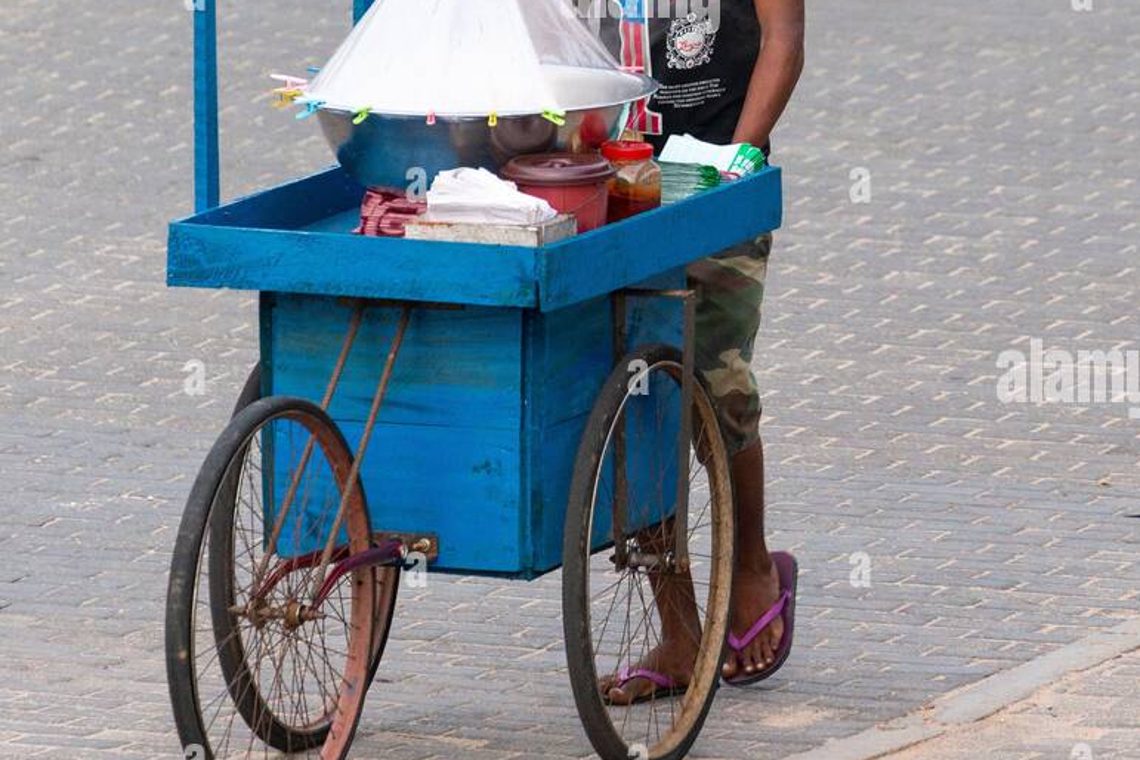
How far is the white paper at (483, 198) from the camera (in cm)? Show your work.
Edge pixels: (425, 205), (557, 212)
True size: about 21.6 cm
Apparent size = sqrt((557 - 425)^2 + (212 - 205)^2) = 132 px
Focal length: about 6680 px
Distance = focal length * true size / apparent size = 6680 * 21.6 / 132 = 1093.1 cm
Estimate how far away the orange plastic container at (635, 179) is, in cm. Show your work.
Edge pixels: (622, 137), (622, 219)
True size: about 14.0 cm
Apparent size = 219 - 137 = 82 px
Distance = focal length * true size / apparent size = 6680 * 14.0 / 82 = 1140.5 cm
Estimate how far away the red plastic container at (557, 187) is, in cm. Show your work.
Edge pixels: (503, 173), (612, 173)
True size: about 18.2 cm
Apparent size = 612 - 503 = 109 px
Distance = focal length * true size / apparent size = 6680 * 18.2 / 109 = 1115.4 cm
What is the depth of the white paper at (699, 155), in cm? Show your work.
Edge pixels: (663, 147), (733, 156)
True size: about 12.7 cm
Apparent size = sqrt((733 - 663)^2 + (156 - 147)^2) = 71 px
Distance = focal length * true size / apparent size = 6680 * 12.7 / 71 = 1194.9 cm
